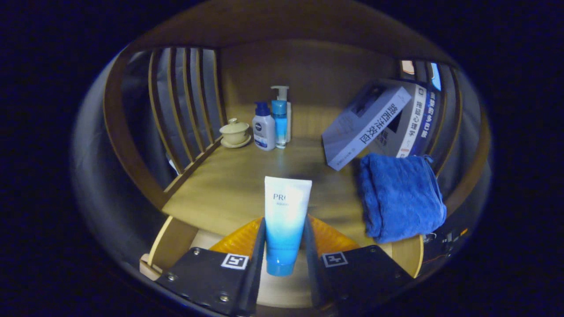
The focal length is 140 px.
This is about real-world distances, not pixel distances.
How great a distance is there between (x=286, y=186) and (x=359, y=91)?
392mm

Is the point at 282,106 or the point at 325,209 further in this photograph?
the point at 282,106

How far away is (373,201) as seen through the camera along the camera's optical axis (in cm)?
18.4

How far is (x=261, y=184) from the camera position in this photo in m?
0.28

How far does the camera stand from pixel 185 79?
0.681 ft

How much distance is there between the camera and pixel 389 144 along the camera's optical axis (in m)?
0.28

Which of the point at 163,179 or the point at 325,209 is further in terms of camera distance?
the point at 163,179

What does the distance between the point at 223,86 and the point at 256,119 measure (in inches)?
8.04

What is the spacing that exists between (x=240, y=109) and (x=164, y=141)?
0.900ft

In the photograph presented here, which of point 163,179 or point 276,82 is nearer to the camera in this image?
point 276,82

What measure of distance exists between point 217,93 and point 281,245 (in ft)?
1.51

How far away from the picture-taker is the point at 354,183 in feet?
0.90

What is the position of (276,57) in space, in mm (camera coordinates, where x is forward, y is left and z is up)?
(289, 27, 340)

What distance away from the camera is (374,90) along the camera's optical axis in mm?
254

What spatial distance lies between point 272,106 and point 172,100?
23.4 centimetres

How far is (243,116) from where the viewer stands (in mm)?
432

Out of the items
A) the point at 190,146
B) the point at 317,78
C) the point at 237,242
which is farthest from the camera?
the point at 317,78

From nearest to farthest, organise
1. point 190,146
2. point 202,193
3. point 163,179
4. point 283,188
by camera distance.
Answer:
point 283,188, point 202,193, point 190,146, point 163,179

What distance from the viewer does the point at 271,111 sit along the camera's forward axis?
387mm

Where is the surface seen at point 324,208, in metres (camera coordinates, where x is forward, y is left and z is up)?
(0.227, -0.064, -0.086)

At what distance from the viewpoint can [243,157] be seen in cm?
35.7

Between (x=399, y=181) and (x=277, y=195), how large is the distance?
0.21m

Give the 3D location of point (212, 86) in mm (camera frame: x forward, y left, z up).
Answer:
(334, 223, 269)
